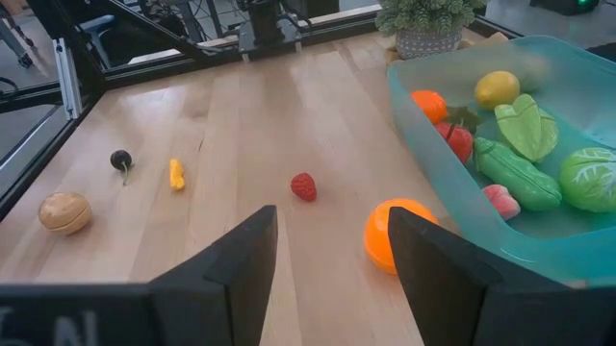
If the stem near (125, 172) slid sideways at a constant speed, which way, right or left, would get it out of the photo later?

right

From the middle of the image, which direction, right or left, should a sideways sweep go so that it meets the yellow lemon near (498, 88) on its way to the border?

right

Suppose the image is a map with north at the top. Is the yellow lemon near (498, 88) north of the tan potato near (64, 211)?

yes

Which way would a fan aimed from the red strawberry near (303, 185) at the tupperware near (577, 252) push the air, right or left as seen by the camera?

right

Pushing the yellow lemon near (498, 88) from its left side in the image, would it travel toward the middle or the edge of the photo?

the edge

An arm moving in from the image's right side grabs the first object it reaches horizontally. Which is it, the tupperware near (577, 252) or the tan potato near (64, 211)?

the tupperware

